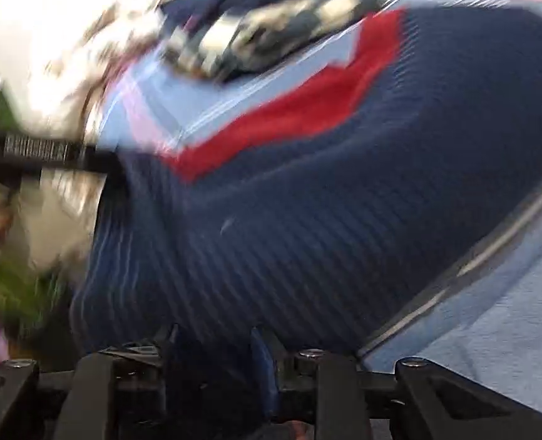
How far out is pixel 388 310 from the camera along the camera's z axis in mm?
191

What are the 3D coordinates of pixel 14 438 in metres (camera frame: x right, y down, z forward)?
(-0.041, 0.036, 0.062)

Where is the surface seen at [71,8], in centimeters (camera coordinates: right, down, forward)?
(-39.2, -43.0, 81.0)

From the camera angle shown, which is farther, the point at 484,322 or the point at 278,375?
the point at 484,322

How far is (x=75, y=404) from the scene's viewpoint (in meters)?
0.069

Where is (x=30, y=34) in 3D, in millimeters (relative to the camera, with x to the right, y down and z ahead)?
(-599, -478, 1006)

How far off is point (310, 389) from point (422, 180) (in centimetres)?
13.0

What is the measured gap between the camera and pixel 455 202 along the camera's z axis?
0.639ft

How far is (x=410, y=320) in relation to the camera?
0.643 feet

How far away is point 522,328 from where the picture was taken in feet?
0.560

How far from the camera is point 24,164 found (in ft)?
0.782

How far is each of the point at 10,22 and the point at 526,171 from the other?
1.193m

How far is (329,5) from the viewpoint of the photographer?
464 mm

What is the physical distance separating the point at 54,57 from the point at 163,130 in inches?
17.53

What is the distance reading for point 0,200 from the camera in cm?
26.7

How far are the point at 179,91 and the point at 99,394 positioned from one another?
0.547m

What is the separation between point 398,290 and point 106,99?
0.695 metres

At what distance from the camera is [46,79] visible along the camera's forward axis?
78.6cm

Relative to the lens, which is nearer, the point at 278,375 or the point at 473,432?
the point at 473,432

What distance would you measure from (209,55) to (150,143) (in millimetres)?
117

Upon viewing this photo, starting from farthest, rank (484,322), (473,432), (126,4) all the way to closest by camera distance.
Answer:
(126,4) > (484,322) > (473,432)

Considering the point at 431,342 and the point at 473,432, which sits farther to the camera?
the point at 431,342

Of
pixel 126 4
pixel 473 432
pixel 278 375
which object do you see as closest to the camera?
pixel 473 432
